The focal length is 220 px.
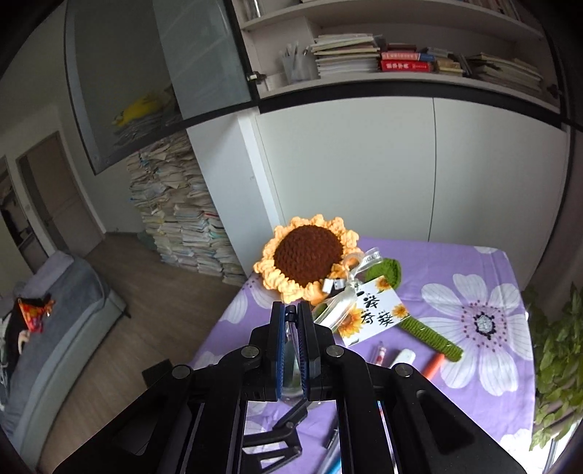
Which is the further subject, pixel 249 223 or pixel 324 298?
pixel 249 223

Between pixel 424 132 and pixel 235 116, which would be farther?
pixel 235 116

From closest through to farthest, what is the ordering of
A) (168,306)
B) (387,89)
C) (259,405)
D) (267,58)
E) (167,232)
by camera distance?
(259,405) < (387,89) < (267,58) < (168,306) < (167,232)

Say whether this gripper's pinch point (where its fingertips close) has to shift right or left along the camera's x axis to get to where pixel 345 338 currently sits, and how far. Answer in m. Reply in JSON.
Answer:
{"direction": "right", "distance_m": 0.080}

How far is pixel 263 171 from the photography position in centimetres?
71.2

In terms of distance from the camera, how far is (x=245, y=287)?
46.4 centimetres

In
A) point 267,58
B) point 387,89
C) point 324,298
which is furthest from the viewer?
point 267,58

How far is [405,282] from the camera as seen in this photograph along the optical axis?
376mm

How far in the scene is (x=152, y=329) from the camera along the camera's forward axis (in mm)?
1071

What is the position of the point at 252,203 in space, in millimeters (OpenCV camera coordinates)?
(-129, -159, 757)

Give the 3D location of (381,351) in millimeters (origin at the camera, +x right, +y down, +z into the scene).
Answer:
(134, 149, 284)

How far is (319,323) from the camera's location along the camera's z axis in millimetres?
304

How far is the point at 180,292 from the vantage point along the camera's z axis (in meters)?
1.279

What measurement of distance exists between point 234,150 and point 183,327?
92.4 cm

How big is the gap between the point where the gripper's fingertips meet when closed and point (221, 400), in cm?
8.0

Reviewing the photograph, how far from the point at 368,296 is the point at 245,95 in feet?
2.048

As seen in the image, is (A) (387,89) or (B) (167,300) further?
(B) (167,300)

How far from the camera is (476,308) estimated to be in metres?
0.279

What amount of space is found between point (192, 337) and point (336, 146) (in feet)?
3.442

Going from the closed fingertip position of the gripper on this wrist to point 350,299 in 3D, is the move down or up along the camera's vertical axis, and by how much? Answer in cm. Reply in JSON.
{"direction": "down", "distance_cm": 3.8}

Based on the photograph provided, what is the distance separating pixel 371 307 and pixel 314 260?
127 mm

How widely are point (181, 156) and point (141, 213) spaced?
746 mm

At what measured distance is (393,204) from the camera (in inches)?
24.76

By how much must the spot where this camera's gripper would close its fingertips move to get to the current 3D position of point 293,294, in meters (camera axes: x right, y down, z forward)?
(0.005, 0.040, 0.249)

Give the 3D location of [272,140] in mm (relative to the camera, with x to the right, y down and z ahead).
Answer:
(-53, -340, 643)

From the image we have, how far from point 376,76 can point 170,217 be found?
1.246 m

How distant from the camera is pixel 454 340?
259 millimetres
